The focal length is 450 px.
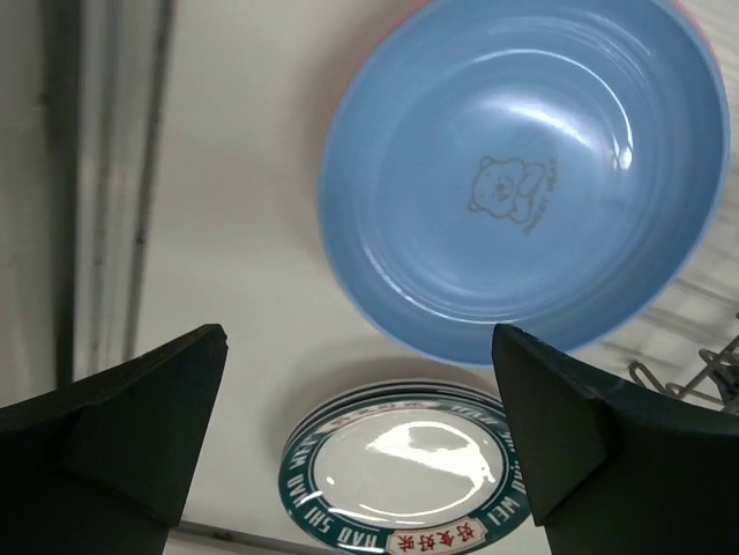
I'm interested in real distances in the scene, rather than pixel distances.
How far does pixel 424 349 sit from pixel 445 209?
83 mm

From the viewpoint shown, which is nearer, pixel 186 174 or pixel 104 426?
pixel 104 426

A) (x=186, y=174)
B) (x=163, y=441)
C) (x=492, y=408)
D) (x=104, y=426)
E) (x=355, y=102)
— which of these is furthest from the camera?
(x=492, y=408)

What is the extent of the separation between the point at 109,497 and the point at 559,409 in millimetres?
91

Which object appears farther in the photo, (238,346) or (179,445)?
(238,346)

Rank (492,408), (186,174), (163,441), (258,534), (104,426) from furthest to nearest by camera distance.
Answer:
(258,534), (492,408), (186,174), (163,441), (104,426)

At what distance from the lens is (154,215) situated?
0.872ft

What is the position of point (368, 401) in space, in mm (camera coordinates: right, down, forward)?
(-3, 78, 301)

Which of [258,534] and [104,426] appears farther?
[258,534]

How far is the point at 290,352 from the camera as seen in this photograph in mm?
317

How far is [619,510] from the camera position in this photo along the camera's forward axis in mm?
72

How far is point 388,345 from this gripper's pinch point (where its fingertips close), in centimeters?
16.6

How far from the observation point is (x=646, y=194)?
25.4cm

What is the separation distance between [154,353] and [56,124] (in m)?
0.256

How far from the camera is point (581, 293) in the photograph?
0.924 ft

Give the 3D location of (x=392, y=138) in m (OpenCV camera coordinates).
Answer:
(0.010, -0.077, 0.240)

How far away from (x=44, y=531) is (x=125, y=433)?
2.2cm

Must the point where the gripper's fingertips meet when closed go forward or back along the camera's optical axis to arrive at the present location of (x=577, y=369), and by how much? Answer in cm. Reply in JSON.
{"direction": "back", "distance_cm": 4.9}

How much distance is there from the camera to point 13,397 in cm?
37.6

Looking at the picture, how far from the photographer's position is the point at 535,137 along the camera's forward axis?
0.783 feet

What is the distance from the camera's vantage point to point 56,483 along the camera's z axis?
7.1cm

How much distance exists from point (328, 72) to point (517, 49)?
0.093 metres

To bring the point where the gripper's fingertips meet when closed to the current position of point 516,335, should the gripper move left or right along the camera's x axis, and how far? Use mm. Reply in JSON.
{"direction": "right", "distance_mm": 46}

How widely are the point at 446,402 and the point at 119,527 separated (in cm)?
24.2

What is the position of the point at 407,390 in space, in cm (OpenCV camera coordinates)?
(2.3, 7.1, 30.2)

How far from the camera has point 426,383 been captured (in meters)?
0.308

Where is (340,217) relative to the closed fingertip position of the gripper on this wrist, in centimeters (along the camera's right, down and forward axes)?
(-1.2, -5.1, 9.1)
